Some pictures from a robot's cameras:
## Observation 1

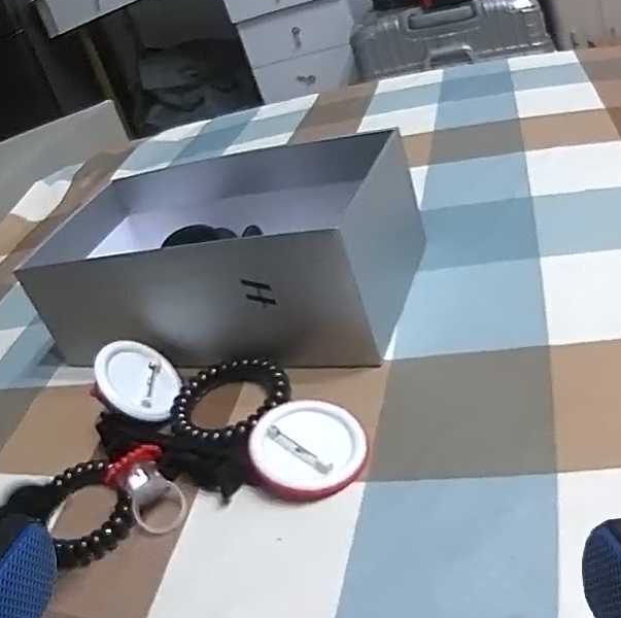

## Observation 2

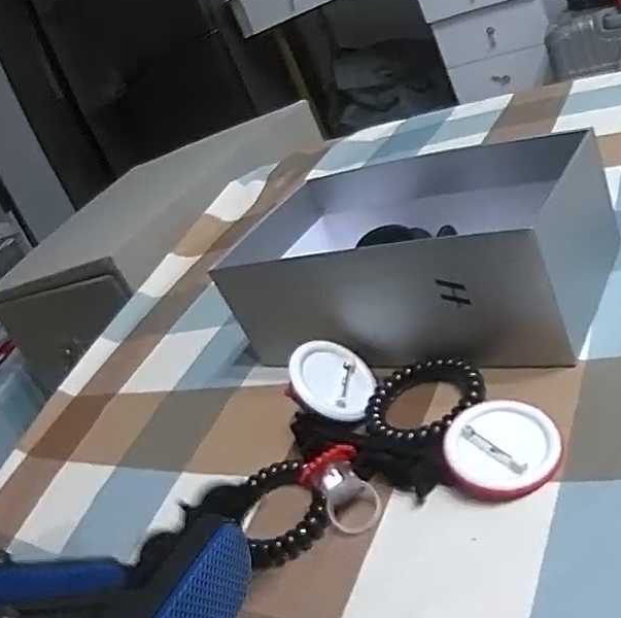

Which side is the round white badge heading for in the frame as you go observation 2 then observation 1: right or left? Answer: Left.
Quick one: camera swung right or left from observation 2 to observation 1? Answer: Right.
